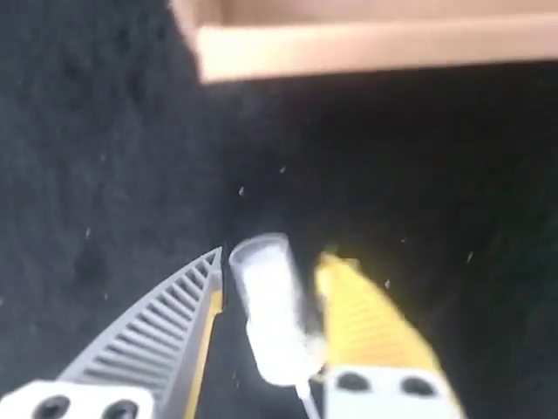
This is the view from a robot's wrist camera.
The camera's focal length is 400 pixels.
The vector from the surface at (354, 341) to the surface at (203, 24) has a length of 7.4cm.
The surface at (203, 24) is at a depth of 7.3cm.
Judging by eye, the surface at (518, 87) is 12.0cm from the camera.
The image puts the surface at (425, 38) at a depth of 7.4cm.
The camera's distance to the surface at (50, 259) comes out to 13.1cm.
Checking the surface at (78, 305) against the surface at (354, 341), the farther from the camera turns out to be the surface at (78, 305).
